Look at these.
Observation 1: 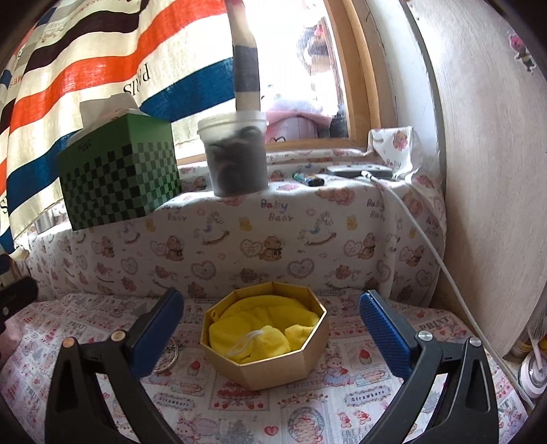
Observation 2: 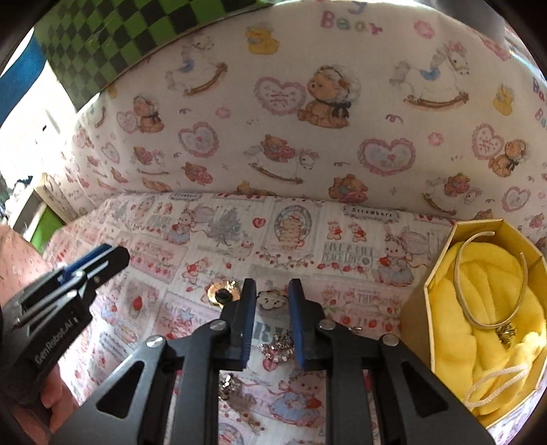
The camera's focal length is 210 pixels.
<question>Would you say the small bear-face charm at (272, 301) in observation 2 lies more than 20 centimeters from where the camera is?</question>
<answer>No.</answer>
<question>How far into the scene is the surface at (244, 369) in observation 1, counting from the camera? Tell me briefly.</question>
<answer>13.2 centimeters.</answer>
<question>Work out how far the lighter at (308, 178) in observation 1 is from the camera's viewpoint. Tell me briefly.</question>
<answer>Close to 26.0 centimeters.</answer>
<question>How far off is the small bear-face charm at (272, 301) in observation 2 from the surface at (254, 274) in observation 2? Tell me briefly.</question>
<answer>I get 2.3 centimeters.</answer>
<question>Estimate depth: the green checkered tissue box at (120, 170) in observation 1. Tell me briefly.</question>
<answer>It's roughly 19.8 centimeters from the lens.</answer>
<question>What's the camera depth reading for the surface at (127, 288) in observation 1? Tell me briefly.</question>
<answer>Roughly 28.7 centimeters.</answer>
